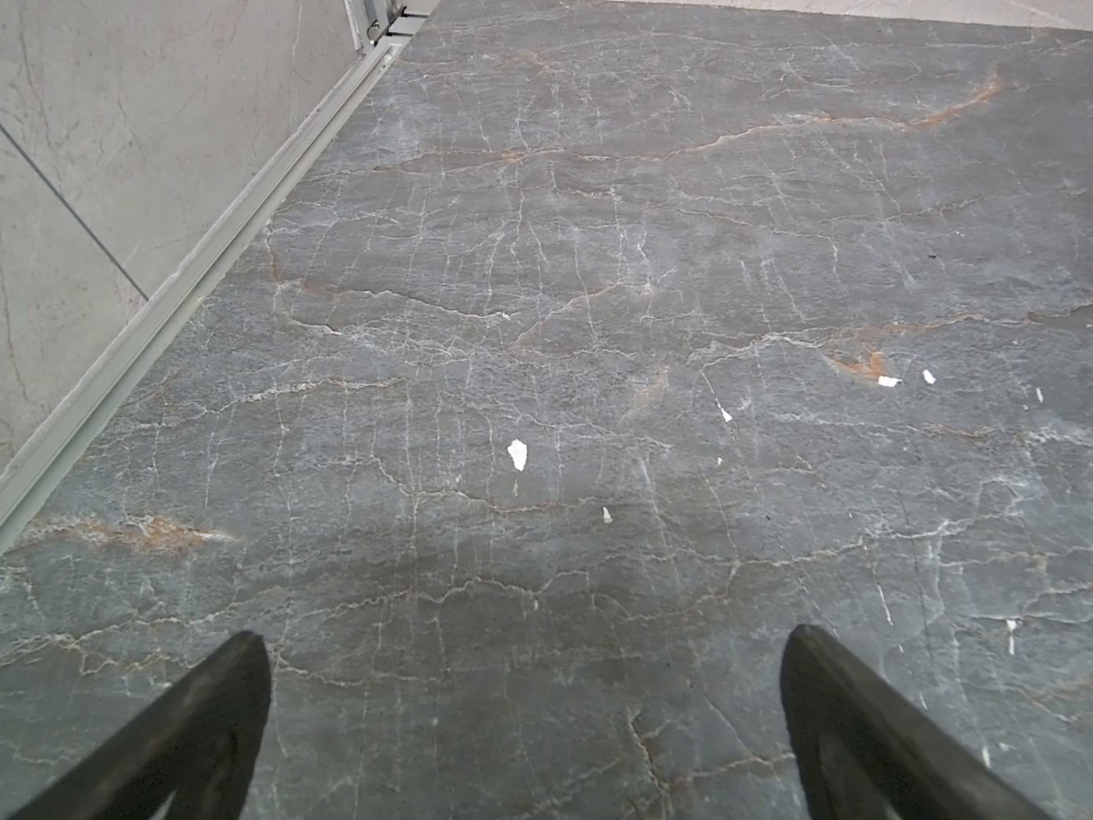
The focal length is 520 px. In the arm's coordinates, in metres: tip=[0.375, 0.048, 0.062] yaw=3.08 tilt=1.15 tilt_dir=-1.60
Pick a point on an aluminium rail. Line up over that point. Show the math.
Aluminium rail: pixel (103, 388)
Where the gripper would land: (533, 718)
Gap right in the picture ~ -0.217 m
Gap up in the picture ~ 0.143 m
Picture right, in the arm's axes = (cos(yaw), sin(yaw)) = (cos(3.08), sin(3.08)) = (-0.998, 0.062)
Picture up, in the arm's axes = (-sin(yaw), cos(yaw)) = (-0.062, -0.998)
Move = gap right * picture right + gap up * picture up = -0.217 * (-0.998, 0.062) + 0.143 * (-0.062, -0.998) = (0.208, -0.156) m
Target = tip + move = (0.375, 0.048) + (0.208, -0.156) = (0.583, -0.108) m
Length of the move = sqrt(0.208**2 + (-0.156)**2) = 0.260 m
Lined up before moving (within 0.02 m)? 0.260 >= 0.02, so no
